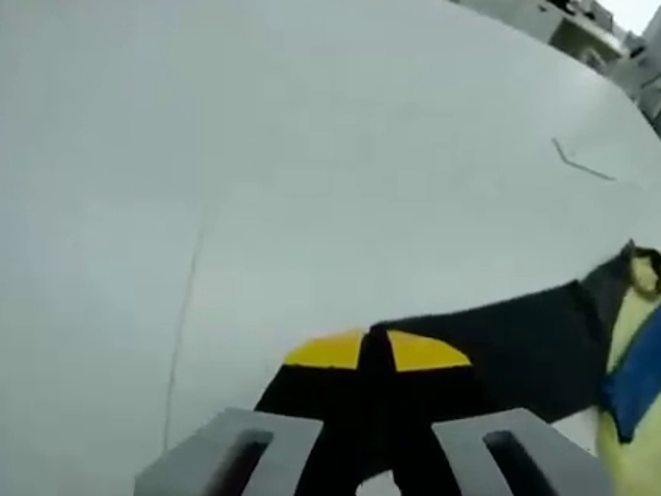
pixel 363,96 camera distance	14.3 in
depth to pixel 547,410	8.4 in
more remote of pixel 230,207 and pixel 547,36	pixel 547,36
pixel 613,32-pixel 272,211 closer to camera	pixel 272,211
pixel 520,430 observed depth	2.2 in
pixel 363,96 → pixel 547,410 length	15.1 in
